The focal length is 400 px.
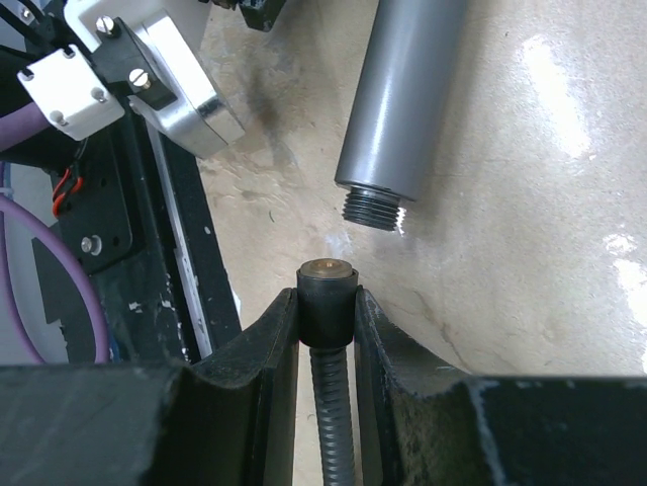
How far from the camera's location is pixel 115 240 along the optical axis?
25.0 cm

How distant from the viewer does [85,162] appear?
259 mm

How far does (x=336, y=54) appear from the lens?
0.624ft

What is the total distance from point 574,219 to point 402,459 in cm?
12.1

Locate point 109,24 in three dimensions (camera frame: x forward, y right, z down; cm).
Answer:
(11.6, -6.5, -6.6)

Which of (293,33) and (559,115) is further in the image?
(293,33)

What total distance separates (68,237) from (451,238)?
9.93 inches

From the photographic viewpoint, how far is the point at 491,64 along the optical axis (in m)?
0.157

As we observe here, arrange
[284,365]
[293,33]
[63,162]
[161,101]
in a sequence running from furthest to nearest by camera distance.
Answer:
[63,162], [293,33], [161,101], [284,365]

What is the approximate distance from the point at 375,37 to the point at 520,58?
60mm

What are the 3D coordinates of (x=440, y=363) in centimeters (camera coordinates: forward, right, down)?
(8.1, 2.2, 2.3)

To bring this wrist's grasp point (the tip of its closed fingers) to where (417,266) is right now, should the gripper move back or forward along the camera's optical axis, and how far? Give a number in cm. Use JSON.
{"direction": "forward", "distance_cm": 2.1}

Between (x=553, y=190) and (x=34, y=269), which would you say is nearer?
(x=553, y=190)

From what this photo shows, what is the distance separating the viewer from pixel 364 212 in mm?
136

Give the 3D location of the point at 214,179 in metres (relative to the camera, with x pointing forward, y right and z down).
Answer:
(0.225, -0.066, -0.039)

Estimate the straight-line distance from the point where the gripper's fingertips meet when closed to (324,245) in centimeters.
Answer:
4.7

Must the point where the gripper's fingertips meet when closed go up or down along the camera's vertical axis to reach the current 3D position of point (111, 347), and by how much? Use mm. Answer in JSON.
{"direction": "down", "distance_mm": 45}

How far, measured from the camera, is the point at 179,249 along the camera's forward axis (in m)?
0.250

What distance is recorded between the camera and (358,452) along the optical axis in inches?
7.17

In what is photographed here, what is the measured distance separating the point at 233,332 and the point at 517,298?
15.5 cm

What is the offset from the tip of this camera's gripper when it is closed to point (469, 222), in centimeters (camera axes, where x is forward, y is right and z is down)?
(1.1, 5.7, -2.9)

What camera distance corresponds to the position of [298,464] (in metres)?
0.197

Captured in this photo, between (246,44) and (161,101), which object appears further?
(246,44)

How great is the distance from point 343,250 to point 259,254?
49mm

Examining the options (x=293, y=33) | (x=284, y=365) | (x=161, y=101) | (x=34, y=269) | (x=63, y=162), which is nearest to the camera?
(x=284, y=365)

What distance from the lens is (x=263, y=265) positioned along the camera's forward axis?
208 mm

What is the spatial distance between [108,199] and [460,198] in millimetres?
213
